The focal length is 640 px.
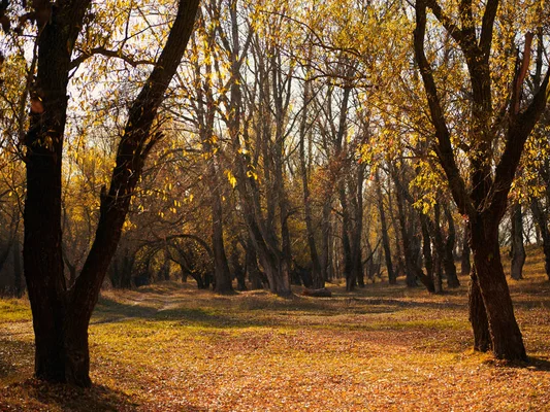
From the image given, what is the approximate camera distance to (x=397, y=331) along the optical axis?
1854 cm

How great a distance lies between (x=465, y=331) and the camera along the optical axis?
16.9 metres

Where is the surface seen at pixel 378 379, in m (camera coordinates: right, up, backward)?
(1.85, -3.12, -11.46)

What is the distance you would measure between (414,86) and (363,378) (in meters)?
5.76

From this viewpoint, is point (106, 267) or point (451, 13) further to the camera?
point (451, 13)

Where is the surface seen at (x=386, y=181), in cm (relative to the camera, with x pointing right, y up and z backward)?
(765, 166, -4387)

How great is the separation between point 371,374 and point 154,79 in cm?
677

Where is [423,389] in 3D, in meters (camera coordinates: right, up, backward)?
(2.40, -2.98, -10.33)

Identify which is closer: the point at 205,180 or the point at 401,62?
the point at 401,62

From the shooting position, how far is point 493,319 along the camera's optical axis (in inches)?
440

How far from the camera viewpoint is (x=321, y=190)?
118 feet

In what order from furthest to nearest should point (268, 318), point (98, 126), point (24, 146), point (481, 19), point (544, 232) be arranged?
1. point (544, 232)
2. point (268, 318)
3. point (481, 19)
4. point (98, 126)
5. point (24, 146)

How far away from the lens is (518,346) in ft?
36.7

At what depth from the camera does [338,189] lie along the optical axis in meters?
35.7

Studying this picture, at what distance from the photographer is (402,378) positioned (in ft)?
37.3

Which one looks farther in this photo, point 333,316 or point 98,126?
point 333,316

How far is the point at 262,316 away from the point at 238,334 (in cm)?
588

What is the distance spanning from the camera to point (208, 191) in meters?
32.4

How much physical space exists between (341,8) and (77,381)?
8723 mm

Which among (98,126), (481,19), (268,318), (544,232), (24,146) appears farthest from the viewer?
(544,232)

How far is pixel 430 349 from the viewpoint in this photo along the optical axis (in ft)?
47.5

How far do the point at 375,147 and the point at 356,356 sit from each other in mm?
4744

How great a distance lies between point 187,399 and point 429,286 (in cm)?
2293
